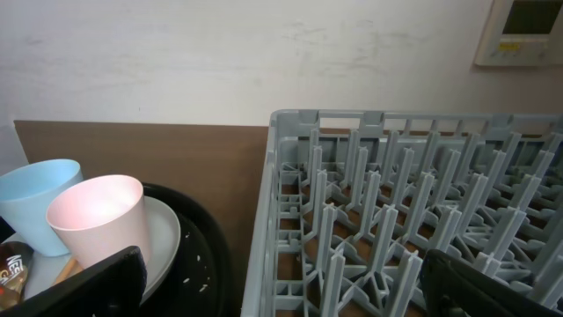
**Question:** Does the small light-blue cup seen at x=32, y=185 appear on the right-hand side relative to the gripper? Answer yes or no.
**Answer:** No.

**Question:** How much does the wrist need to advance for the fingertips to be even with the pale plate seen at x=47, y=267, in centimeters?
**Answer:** 14.1cm.

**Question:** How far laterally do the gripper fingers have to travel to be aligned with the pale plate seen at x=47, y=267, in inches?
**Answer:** About 9.3in to the left, I think.

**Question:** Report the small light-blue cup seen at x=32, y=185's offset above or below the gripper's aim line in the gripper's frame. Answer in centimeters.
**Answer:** Go 8.1cm down.

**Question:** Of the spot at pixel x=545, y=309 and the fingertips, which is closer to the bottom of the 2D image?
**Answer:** The spot at pixel x=545, y=309 is closer to the bottom edge than the fingertips.

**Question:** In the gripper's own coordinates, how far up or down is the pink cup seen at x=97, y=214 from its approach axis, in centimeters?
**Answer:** Go 9.7cm down.

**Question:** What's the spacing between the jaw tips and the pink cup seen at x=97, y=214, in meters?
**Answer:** I estimate 0.261m.

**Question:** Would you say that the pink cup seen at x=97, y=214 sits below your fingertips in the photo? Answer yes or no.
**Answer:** No.

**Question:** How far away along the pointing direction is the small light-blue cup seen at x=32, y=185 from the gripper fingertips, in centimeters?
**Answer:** 18.9cm or so.

